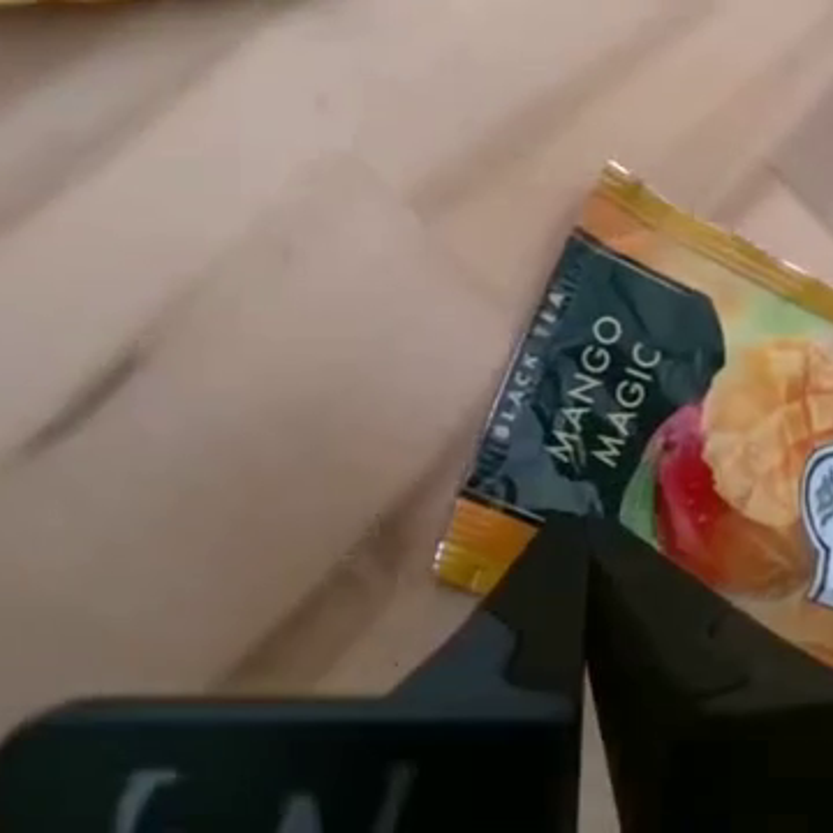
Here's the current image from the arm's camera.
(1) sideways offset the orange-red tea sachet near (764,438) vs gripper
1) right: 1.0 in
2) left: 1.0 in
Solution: 1
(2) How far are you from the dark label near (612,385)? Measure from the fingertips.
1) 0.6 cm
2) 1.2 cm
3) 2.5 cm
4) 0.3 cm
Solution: 3
